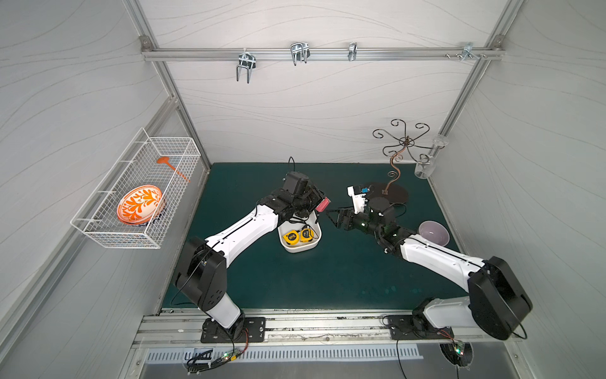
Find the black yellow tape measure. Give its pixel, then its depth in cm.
(306, 234), 94.3 cm
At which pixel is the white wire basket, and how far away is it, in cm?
(136, 206), 64.3 cm
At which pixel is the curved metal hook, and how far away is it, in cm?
(300, 51), 78.4 cm
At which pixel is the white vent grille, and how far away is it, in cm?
(368, 352), 71.5 cm
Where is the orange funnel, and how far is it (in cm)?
(162, 160), 79.3 cm
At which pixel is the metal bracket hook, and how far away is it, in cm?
(468, 52), 78.4 cm
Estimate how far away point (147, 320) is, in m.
0.774
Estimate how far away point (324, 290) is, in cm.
82.3
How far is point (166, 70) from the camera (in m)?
0.860
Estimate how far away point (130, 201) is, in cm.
63.3
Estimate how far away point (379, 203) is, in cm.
66.0
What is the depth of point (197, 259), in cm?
45.1
